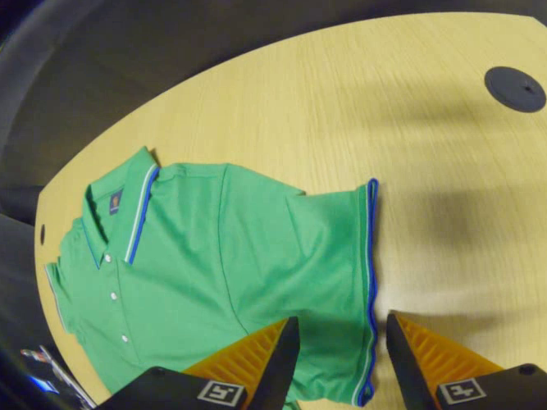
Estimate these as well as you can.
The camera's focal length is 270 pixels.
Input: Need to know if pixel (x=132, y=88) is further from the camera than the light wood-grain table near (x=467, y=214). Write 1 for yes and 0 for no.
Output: 1
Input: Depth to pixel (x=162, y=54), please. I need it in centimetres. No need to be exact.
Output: 23 cm
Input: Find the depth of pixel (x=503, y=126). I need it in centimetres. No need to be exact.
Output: 12 cm
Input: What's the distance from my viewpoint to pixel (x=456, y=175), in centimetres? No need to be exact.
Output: 13 cm
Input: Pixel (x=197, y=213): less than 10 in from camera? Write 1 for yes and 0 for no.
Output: 1
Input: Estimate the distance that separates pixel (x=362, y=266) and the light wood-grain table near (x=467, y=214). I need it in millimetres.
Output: 71 mm
